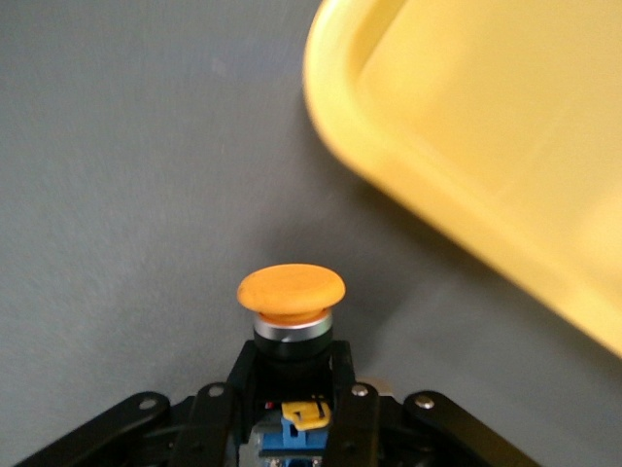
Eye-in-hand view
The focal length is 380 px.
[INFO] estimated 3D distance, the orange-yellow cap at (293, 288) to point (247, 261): 3.8 cm
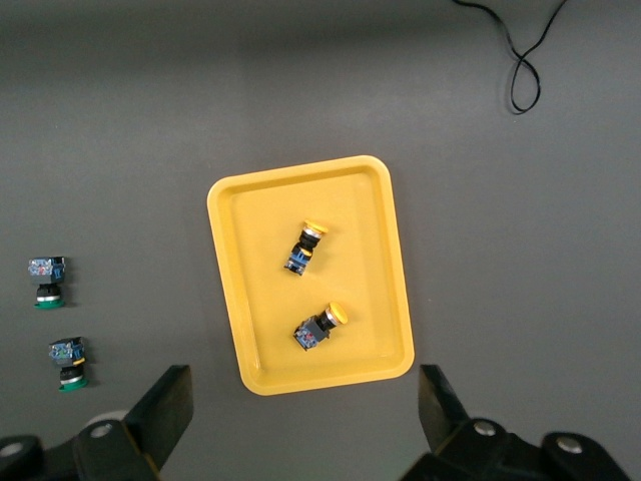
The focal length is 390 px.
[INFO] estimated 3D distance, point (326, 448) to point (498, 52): 65.9 cm
